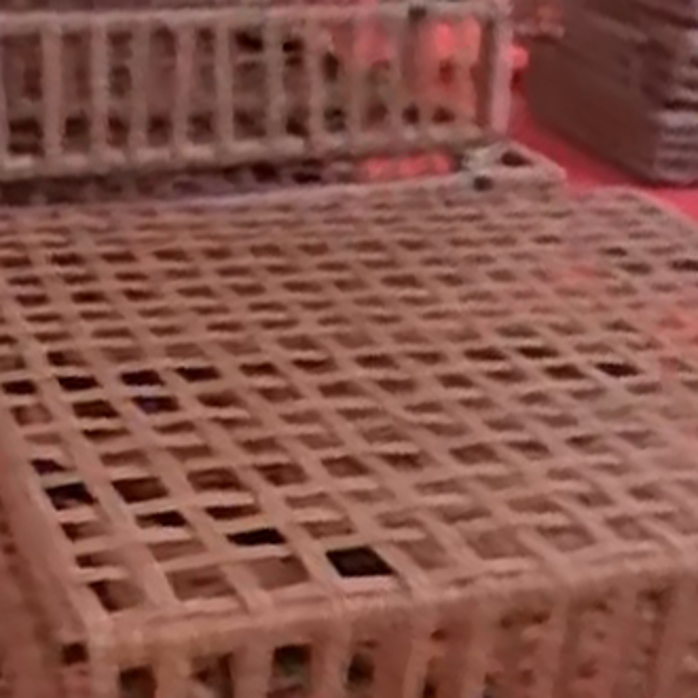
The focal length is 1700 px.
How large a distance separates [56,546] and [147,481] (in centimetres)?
9.2

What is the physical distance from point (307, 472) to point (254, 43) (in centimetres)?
68.5

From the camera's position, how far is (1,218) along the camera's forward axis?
1.230 metres

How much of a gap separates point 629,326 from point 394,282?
0.545ft

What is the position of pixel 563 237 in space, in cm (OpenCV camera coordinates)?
(16.5, -8.5, 130.8)

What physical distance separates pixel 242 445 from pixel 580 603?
0.714ft

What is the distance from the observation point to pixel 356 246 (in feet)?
4.096

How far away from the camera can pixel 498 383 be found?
3.461ft

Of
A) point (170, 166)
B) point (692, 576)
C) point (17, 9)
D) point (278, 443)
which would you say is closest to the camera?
point (692, 576)

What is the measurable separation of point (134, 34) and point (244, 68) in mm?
267

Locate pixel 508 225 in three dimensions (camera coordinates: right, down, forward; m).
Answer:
(0.123, -0.095, 1.314)

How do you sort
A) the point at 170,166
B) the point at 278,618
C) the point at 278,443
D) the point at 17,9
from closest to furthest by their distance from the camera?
the point at 278,618
the point at 278,443
the point at 17,9
the point at 170,166

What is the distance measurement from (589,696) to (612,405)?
0.196 metres

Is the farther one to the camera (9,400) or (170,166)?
(170,166)

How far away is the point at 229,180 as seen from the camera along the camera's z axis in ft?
4.776

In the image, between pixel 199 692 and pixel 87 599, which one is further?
pixel 199 692

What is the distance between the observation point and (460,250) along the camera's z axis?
4.112 ft

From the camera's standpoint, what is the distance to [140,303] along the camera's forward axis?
1.121 meters

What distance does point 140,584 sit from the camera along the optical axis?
0.799 metres

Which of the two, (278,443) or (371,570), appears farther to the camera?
(278,443)

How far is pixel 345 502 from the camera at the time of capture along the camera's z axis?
900 millimetres

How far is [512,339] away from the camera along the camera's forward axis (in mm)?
1126

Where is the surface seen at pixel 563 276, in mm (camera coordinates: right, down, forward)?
(156, -53, 1231)
